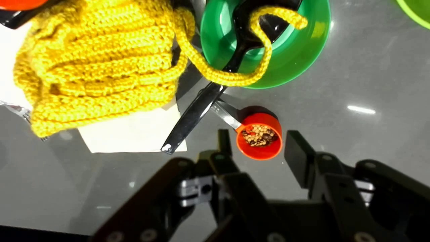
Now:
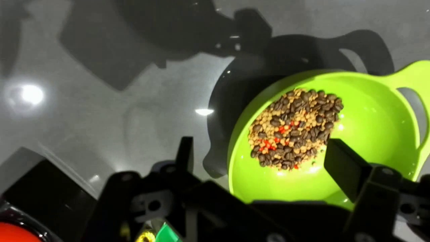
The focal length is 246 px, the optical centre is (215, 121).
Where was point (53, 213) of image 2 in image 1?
out of view
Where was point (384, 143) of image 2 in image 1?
out of view
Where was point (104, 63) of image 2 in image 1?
out of view
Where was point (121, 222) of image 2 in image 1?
on the gripper
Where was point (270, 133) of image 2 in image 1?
out of view
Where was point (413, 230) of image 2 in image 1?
on the gripper
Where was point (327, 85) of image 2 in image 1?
out of view
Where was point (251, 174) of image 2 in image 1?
out of view
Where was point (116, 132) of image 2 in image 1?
out of view
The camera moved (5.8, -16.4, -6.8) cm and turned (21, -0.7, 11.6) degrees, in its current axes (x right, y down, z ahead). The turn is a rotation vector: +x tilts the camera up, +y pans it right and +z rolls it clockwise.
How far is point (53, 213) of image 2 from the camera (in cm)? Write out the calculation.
Match in image 1: out of view, so can't triangulate
Depth ≈ 27.3 cm
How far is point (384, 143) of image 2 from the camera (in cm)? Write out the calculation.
Match in image 1: out of view, so can't triangulate
Depth ≈ 27.7 cm
